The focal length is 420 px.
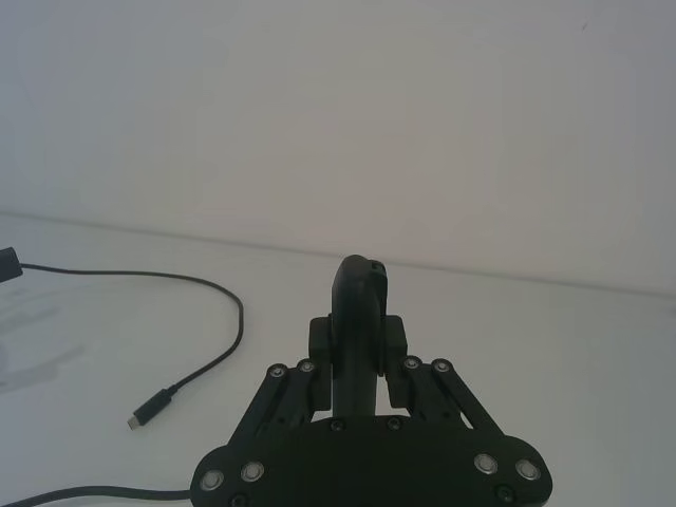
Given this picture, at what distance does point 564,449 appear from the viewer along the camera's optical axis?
0.877ft

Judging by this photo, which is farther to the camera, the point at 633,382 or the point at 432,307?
the point at 432,307

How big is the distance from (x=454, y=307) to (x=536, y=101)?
239 millimetres

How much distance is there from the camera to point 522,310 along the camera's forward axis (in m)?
0.424

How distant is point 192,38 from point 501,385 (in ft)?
1.658

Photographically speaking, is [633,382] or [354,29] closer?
[633,382]

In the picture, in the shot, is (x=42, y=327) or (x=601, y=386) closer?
(x=601, y=386)

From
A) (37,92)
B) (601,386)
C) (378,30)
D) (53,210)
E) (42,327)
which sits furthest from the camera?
(53,210)

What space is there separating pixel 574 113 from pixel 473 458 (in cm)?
44.7

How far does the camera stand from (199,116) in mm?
543

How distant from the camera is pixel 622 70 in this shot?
0.412 m

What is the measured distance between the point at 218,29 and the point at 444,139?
0.297 metres

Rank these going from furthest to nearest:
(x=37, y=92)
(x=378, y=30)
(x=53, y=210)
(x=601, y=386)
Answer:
(x=53, y=210)
(x=37, y=92)
(x=378, y=30)
(x=601, y=386)

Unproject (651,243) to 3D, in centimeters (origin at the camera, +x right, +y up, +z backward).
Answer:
(36.0, 1.2, -47.6)

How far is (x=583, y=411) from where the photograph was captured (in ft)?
0.978

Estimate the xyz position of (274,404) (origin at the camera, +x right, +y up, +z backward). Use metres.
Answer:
(-0.022, -0.049, -0.136)

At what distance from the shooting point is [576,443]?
272mm

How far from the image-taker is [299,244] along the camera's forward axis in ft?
1.952

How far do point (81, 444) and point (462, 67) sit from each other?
0.480 metres

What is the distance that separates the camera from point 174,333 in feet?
1.266

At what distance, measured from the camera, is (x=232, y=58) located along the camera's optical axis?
0.498 metres

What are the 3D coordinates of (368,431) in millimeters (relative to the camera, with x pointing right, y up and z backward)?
(8, -48, -112)

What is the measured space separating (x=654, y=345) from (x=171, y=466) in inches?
16.26
